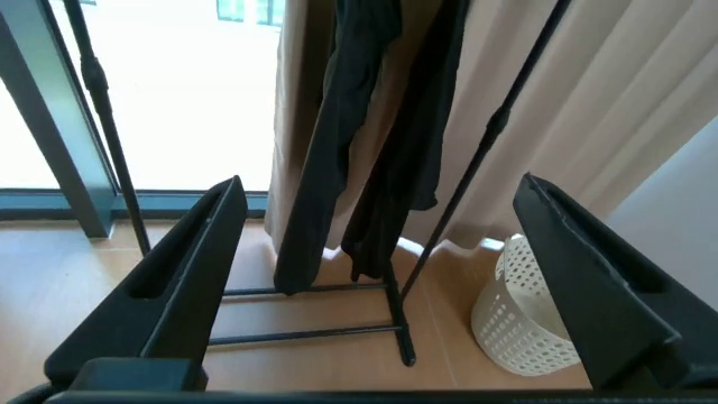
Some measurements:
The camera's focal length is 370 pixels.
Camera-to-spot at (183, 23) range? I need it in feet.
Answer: around 3.3 feet
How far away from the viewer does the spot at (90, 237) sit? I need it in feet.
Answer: around 4.5 feet
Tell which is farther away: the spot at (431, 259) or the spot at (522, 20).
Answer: the spot at (431, 259)
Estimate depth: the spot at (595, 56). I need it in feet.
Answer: around 3.0 feet
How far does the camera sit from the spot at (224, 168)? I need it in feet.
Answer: around 4.7 feet
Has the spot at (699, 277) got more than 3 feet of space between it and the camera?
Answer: yep
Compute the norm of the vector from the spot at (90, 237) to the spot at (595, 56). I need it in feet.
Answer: around 5.7 feet
